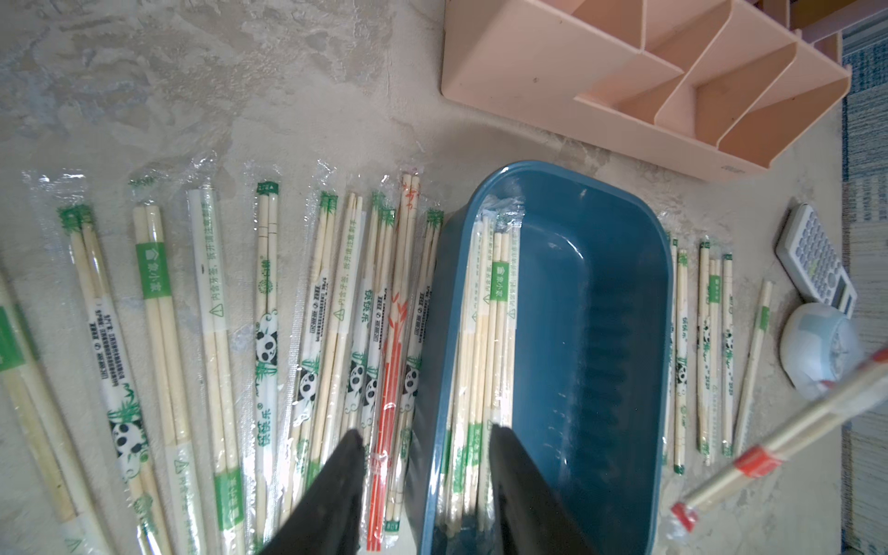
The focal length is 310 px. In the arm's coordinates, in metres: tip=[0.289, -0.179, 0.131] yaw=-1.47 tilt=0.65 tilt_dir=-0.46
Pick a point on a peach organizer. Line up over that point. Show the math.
Peach organizer: at (664, 95)
Where the gripper would land: (368, 367)
Offset right in the picture ≈ 0.203 m
Offset up in the picture ≈ 0.178 m
Picture right, in the arm's axes = (cos(yaw), sin(yaw)) = (cos(-1.47), sin(-1.47)) = (0.101, -0.995)
Picture up, in the arm's axes = (-sin(yaw), cos(yaw)) = (0.995, 0.101)
Move = offset right × picture right + offset up × picture up = 0.203 × (0.101, -0.995) + 0.178 × (0.995, 0.101) = (0.198, -0.184) m
Target = tip + move = (0.289, -0.179) + (0.198, -0.184) = (0.487, -0.363) m
Distance to move = √(0.198² + (-0.184)²) = 0.270 m
Lined up before the move (within 0.02 m)? 0.270 ≥ 0.02, so no
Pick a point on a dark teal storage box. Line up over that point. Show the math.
Dark teal storage box: at (596, 262)
Where the gripper would land: (368, 367)
Offset right in the picture ≈ 0.183 m
Offset up in the picture ≈ 0.067 m
Picture right, in the arm's axes = (cos(yaw), sin(yaw)) = (cos(-1.47), sin(-1.47)) = (0.101, -0.995)
Picture up, in the arm's axes = (-sin(yaw), cos(yaw)) = (0.995, 0.101)
Move = offset right × picture right + offset up × picture up = 0.183 × (0.101, -0.995) + 0.067 × (0.995, 0.101) = (0.085, -0.175) m
Target = tip + move = (0.289, -0.179) + (0.085, -0.175) = (0.374, -0.354) m
Distance to move = √(0.085² + (-0.175)²) = 0.195 m
Lined up before the move (within 0.02 m)? 0.195 ≥ 0.02, so no
